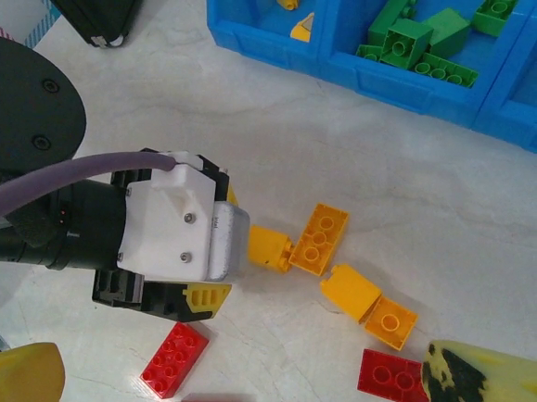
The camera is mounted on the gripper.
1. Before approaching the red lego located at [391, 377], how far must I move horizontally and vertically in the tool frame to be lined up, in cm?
right 11.6 cm, down 15.4 cm
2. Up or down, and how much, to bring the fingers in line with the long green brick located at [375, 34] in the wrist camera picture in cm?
up 8.3 cm
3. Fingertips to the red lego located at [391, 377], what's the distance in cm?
23.1 cm
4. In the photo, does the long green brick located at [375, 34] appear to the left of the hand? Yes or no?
no
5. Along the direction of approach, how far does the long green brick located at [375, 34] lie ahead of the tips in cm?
35.5 cm
